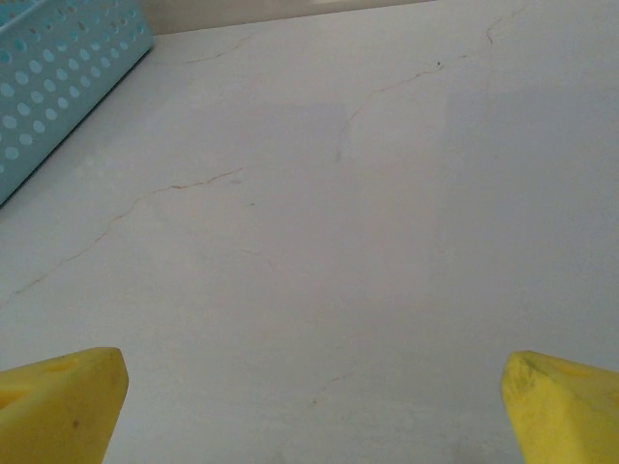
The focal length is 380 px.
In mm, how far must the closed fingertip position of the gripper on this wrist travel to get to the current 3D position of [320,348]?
70

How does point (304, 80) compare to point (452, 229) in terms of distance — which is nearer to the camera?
point (452, 229)

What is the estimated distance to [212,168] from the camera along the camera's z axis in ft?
0.819

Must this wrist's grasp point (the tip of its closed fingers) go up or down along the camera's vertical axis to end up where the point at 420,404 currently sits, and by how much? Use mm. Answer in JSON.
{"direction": "down", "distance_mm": 31}

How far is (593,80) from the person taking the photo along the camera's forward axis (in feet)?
0.754

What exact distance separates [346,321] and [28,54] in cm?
29.4

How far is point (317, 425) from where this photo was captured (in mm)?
143

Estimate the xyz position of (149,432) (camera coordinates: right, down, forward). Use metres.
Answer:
(-0.065, 0.082, 0.154)

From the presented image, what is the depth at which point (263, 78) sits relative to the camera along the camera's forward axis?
12.12 inches

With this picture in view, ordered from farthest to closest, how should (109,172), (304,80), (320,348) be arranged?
(304,80)
(109,172)
(320,348)

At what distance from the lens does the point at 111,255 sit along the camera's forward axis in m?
0.219

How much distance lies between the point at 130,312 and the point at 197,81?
0.713 ft

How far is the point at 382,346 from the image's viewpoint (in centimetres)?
15.7

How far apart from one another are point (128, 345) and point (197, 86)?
0.747 ft

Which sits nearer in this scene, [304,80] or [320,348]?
[320,348]

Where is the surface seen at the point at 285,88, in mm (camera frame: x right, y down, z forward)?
(-17, -111, 292)

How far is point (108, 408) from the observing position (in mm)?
89

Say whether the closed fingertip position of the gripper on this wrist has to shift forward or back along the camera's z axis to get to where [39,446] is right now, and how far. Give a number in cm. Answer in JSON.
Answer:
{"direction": "back", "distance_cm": 2.7}

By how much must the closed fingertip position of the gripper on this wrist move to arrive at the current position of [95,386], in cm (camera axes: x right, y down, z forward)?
(-4.8, 0.0, -1.1)

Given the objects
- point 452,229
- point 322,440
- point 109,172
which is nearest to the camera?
point 322,440

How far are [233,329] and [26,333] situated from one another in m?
0.115

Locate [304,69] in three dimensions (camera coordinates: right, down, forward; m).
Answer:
(-0.003, -0.131, 0.304)

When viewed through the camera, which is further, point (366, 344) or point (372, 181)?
point (372, 181)

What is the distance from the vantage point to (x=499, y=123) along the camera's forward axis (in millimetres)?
223

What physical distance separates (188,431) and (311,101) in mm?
220

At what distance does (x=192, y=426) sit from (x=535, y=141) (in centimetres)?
22.3

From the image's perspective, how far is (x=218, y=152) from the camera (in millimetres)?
260
